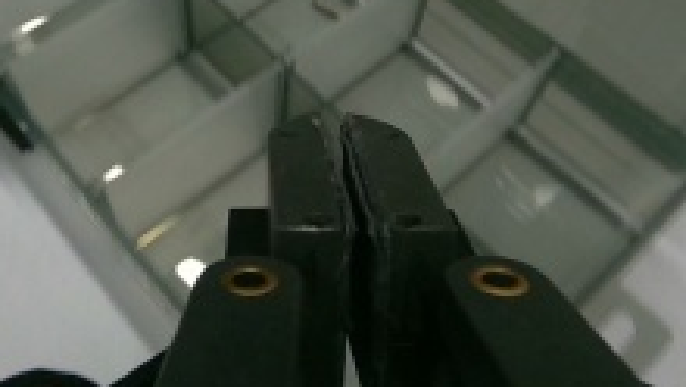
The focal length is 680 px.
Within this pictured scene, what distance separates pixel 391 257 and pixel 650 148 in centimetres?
14.4

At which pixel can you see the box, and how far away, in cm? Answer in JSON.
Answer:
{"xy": [238, 39], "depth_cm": 19.8}

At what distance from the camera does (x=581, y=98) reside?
0.654 ft

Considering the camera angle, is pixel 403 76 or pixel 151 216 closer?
pixel 151 216

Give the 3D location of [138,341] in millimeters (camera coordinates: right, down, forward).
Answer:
(-57, 41, 188)

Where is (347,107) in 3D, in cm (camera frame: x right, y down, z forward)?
(0.1, -2.9, 22.9)

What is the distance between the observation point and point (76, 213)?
20.2cm

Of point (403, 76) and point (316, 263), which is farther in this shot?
point (403, 76)

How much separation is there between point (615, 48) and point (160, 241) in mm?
173

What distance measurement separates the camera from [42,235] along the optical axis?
19.8cm

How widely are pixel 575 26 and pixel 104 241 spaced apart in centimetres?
18.2

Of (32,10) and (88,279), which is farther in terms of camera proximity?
(32,10)

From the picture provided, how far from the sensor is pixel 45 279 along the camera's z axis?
0.192m

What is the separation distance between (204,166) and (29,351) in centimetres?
7.0

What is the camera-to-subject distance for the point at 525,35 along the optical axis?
20.3 cm

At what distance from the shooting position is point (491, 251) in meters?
0.210

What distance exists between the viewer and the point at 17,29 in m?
0.228

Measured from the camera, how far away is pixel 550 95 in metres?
0.216
